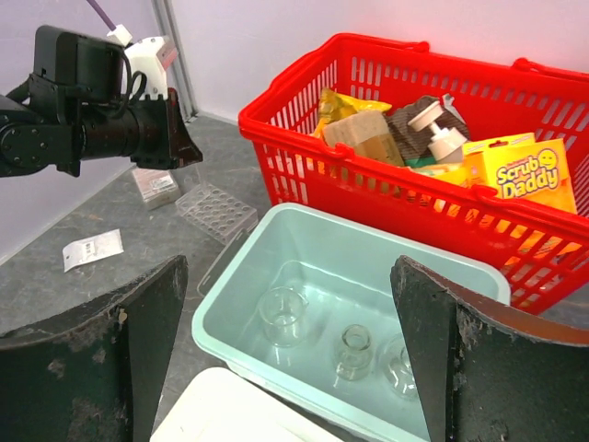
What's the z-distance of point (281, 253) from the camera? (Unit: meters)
That's 0.505 m.
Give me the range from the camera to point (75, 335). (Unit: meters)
Its depth is about 0.075 m.
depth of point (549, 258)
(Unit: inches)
It's about 14.4 in away.
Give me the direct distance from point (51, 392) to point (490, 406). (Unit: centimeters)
Estimated: 8.9 cm.
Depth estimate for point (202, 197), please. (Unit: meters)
Approximately 0.658 m.
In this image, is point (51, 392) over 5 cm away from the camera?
yes
